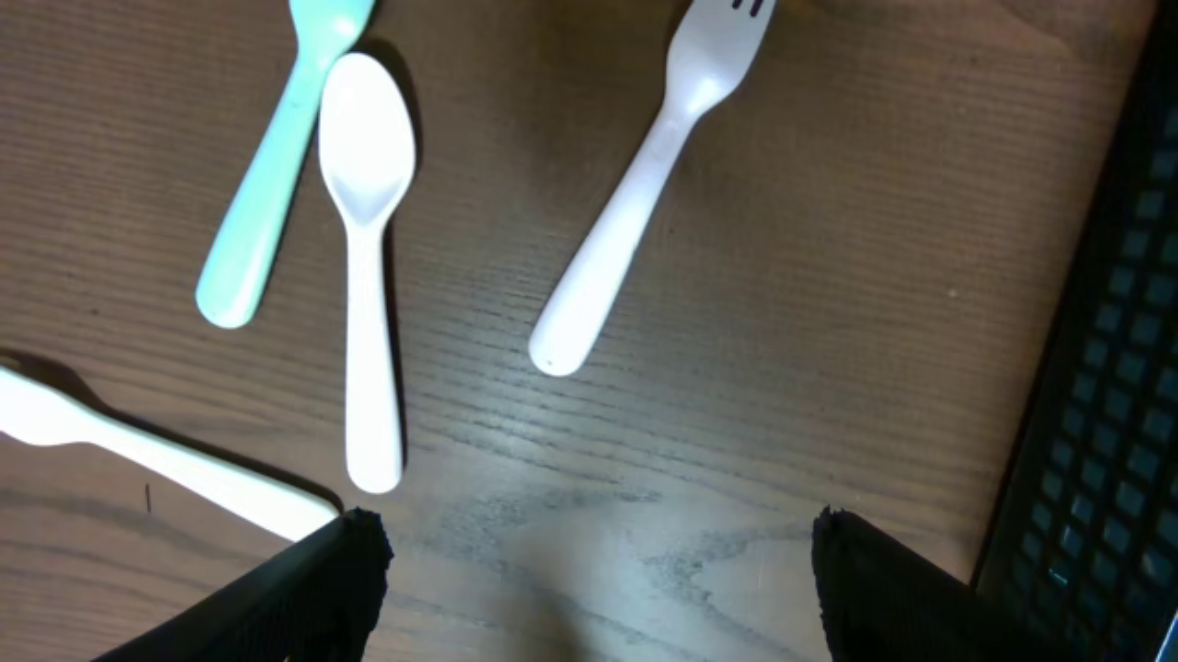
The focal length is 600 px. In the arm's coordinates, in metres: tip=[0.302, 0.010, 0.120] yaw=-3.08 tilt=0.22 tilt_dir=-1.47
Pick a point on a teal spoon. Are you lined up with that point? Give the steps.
Teal spoon: at (278, 168)
Where the gripper would land: (594, 342)
Gap right in the image: about -0.110 m
Gap up in the image: about 0.061 m
Image right, in the arm's axes = (cos(yaw), sin(yaw)) = (cos(-3.08), sin(-3.08)) = (-0.998, -0.062)
Image up, in the arm's axes = (-sin(yaw), cos(yaw)) = (0.062, -0.998)
Move = gap right * image right + gap up * image up = -0.110 * (-0.998, -0.062) + 0.061 * (0.062, -0.998) = (0.114, -0.054) m
Goal = tip + move = (0.302, 0.010) + (0.114, -0.054) = (0.416, -0.044) m
Length of the move = sqrt(0.114^2 + (-0.054)^2) = 0.126 m
Lined up (within 0.02 m)? 0.126 >= 0.02, so no
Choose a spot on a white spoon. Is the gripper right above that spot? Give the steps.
White spoon: at (365, 260)
Where the gripper would land: (594, 342)
Gap right in the image: about -0.081 m
Gap up in the image: about 0.030 m
Image right, in the arm's axes = (cos(yaw), sin(yaw)) = (cos(-3.08), sin(-3.08)) = (-0.998, -0.062)
Image up, in the arm's axes = (-sin(yaw), cos(yaw)) = (0.062, -0.998)
Move = gap right * image right + gap up * image up = -0.081 * (-0.998, -0.062) + 0.030 * (0.062, -0.998) = (0.083, -0.025) m
Goal = tip + move = (0.302, 0.010) + (0.083, -0.025) = (0.385, -0.015) m
Length of the move = sqrt(0.083^2 + (-0.025)^2) = 0.087 m
Lined up (within 0.02 m)? 0.087 >= 0.02, so no
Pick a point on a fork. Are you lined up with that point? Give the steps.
Fork: at (645, 184)
Where the gripper would land: (594, 342)
Gap right in the image: about 0.017 m
Gap up in the image: about 0.057 m
Image right, in the arm's axes = (cos(yaw), sin(yaw)) = (cos(-3.08), sin(-3.08)) = (-0.998, -0.062)
Image up, in the arm's axes = (-sin(yaw), cos(yaw)) = (0.062, -0.998)
Move = gap right * image right + gap up * image up = 0.017 * (-0.998, -0.062) + 0.057 * (0.062, -0.998) = (-0.013, -0.058) m
Goal = tip + move = (0.302, 0.010) + (-0.013, -0.058) = (0.289, -0.048) m
Length of the move = sqrt((-0.013)^2 + (-0.058)^2) = 0.059 m
Lined up (within 0.02 m)? 0.059 >= 0.02, so no
